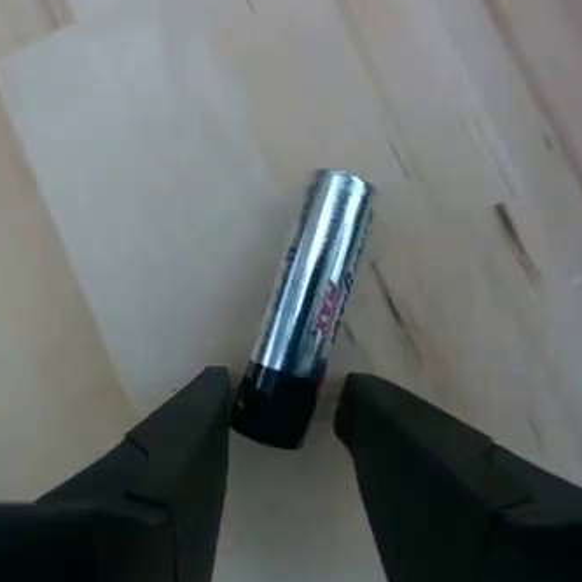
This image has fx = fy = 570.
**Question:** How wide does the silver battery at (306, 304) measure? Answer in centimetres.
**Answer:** 1.2 cm

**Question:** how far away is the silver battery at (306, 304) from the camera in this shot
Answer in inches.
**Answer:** 3.7 in

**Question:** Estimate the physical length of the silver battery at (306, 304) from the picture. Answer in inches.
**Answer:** 1.9 in

